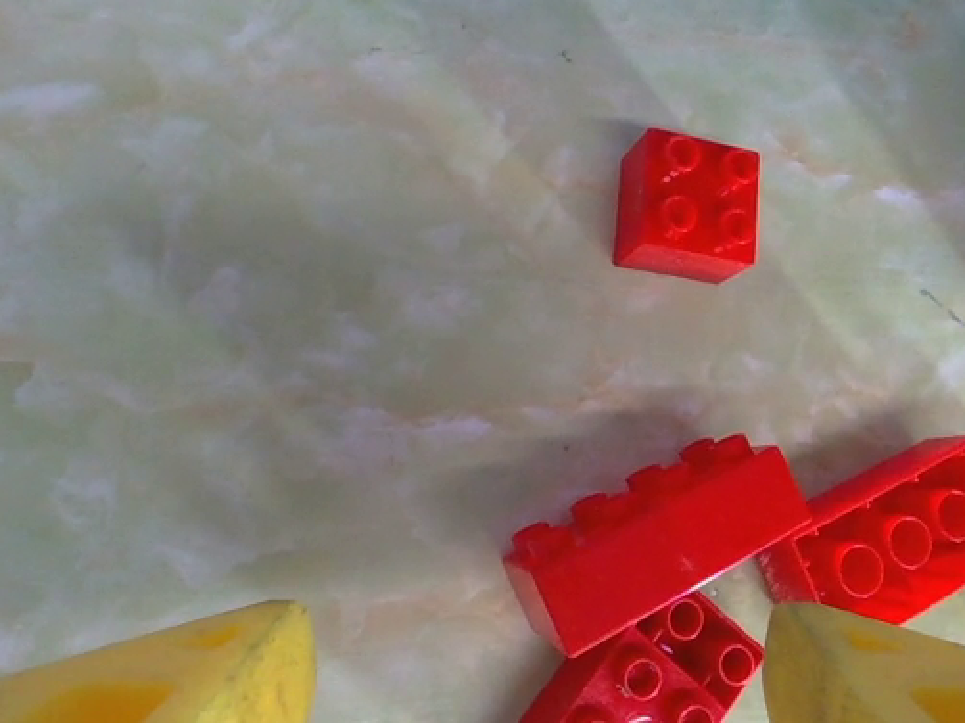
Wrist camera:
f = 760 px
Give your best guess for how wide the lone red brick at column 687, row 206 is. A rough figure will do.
Something like 4 centimetres.
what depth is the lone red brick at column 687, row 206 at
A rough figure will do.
That's 19 centimetres.
